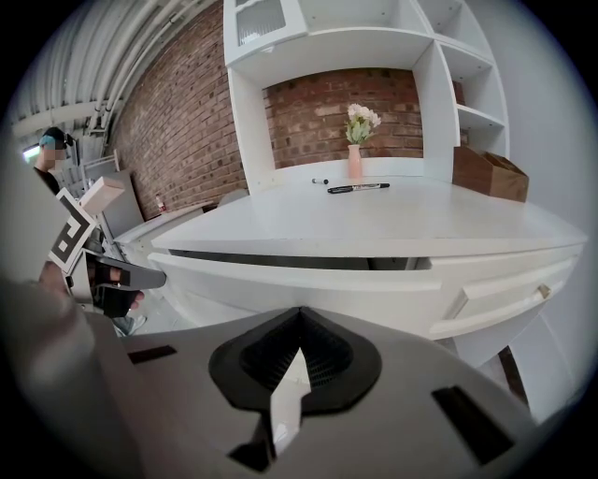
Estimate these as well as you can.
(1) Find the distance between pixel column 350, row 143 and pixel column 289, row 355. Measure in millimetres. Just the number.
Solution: 768
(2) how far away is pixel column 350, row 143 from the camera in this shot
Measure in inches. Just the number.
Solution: 22.8
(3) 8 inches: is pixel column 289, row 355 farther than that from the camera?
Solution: No
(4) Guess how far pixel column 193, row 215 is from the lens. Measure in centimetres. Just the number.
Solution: 78.1
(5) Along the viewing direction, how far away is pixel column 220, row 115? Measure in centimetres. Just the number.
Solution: 63.7
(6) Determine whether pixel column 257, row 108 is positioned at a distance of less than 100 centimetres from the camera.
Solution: Yes
